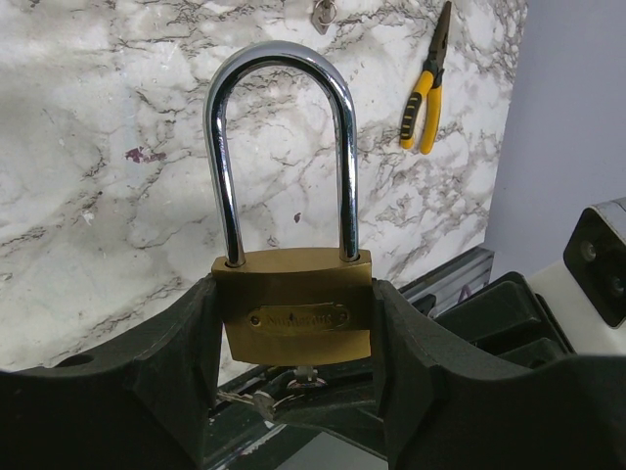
If the tiny silvery metal key at (325, 14) were moved to exactly where the steel shackle is, would it look bigger in the photo? -> yes
Moving straight from the camera at a steady speed, which of the tiny silvery metal key at (325, 14) or the steel shackle would be reached later? -> the tiny silvery metal key
